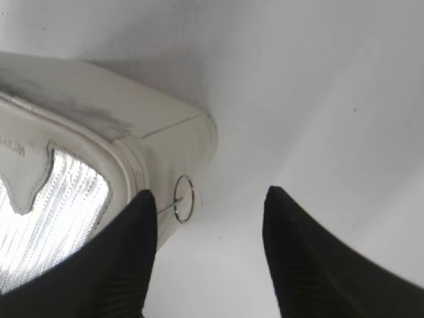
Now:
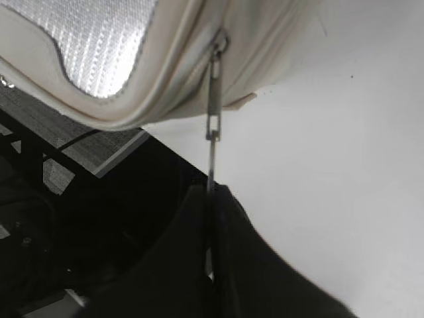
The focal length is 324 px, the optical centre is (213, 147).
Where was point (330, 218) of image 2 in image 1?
out of view
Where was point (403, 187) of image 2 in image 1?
out of view
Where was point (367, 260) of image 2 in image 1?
out of view
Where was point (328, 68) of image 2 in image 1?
[205, 242]
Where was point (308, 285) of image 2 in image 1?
on the gripper
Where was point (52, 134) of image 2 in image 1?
out of view
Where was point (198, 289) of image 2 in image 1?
on the gripper
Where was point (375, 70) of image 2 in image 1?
[233, 250]
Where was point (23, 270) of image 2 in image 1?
out of view
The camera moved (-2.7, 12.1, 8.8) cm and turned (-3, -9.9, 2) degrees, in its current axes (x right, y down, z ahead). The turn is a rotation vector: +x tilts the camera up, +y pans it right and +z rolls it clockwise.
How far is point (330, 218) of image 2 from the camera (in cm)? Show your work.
Same point in image 1: out of view, so can't triangulate
Depth by eye ≈ 23.4 cm
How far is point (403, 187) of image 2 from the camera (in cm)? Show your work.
Same point in image 1: out of view, so can't triangulate
Depth by eye ≈ 20.6 cm
